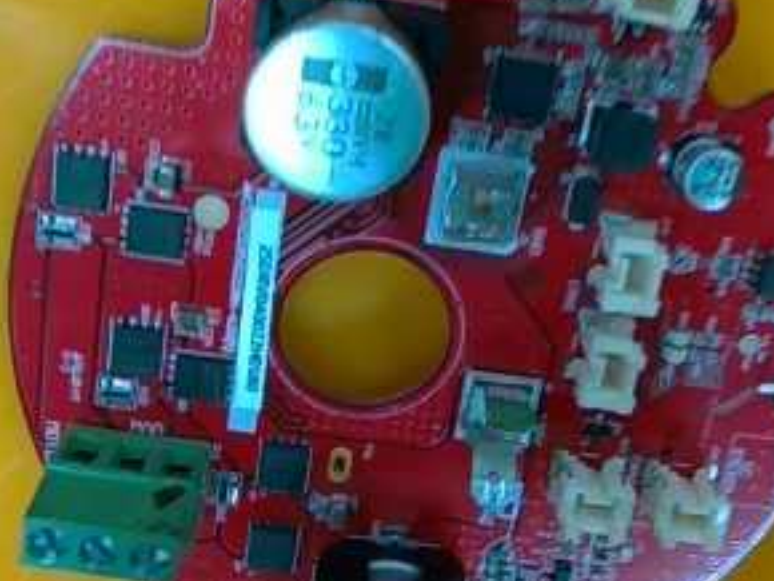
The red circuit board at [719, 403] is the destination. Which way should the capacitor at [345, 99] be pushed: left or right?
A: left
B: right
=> B
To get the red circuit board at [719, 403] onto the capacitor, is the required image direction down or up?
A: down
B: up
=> B
